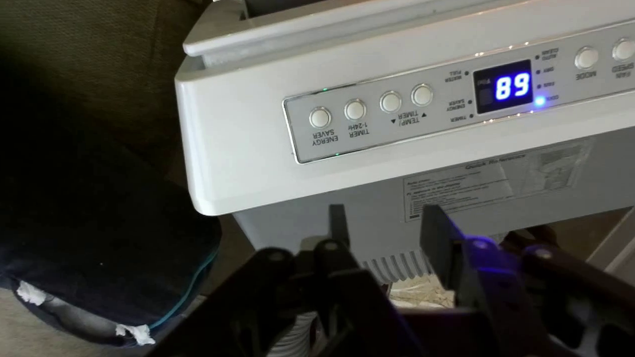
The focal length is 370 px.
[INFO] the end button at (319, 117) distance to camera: 26.1 cm
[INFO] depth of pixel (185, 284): 35.5 cm
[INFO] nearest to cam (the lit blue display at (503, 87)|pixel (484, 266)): pixel (484, 266)
